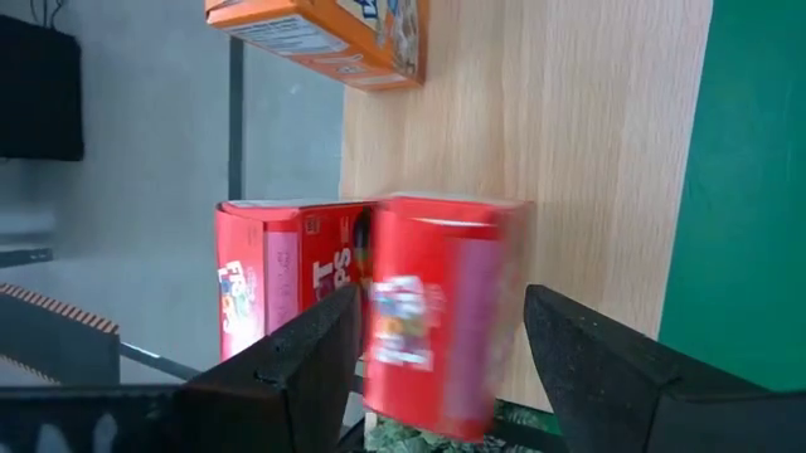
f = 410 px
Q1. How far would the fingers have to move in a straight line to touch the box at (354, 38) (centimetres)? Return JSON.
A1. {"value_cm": 12.2}

